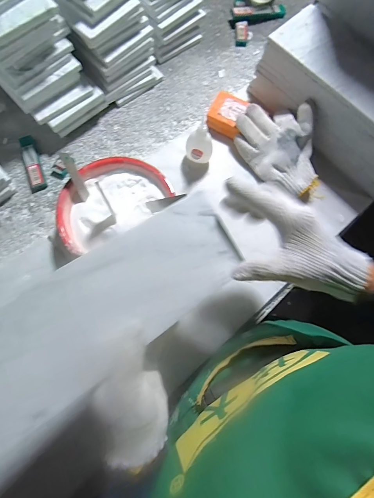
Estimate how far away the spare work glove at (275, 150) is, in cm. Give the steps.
Edges: (300, 105), (300, 196)
Real size ≈ 14.9 cm
Size in the image = 196 − 105 = 91 px
Focal length ≈ 300 px
Distance = focal length × real size ÷ size in the image = 300 × 14.9 ÷ 91 = 49.1 cm
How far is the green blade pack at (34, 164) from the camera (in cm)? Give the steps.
Edges: (24, 136), (40, 191)
Real size ≈ 9.6 cm
Size in the image = √((40 − 24)² + (191 − 136)²) = 57 px
Distance = focal length × real size ÷ size in the image = 300 × 9.6 ÷ 57 = 50.5 cm
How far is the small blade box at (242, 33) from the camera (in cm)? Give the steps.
Edges: (241, 21), (242, 46)
Real size ≈ 5.0 cm
Size in the image = √((242 − 241)² + (46 − 21)²) = 25 px
Distance = focal length × real size ÷ size in the image = 300 × 5.0 ÷ 25 = 60.0 cm
